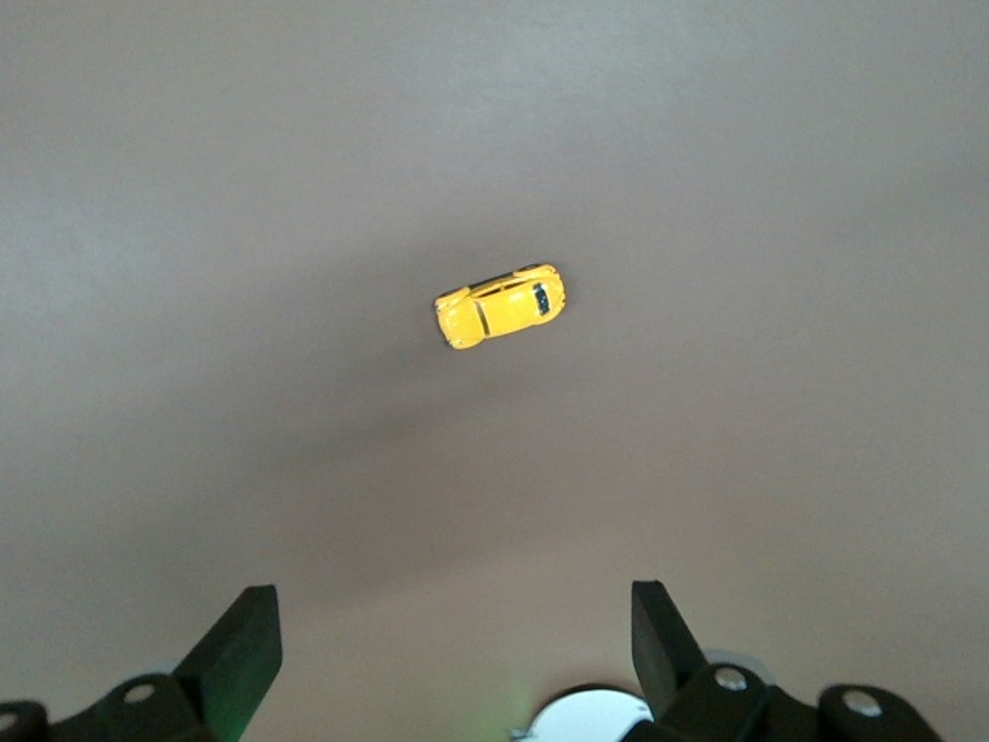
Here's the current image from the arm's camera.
Operator: Looking at the picture, what's the actual width of the yellow beetle car seen at (527, 297) (inches)?
Robot: Best guess: 1.8in.
Operator: Report the depth value at the yellow beetle car seen at (527, 297). Measure in inches.
Robot: 18.9in.
Operator: Estimate the physical length of the yellow beetle car seen at (527, 297) from the picture. Measure in inches.
Robot: Around 4.2in long.
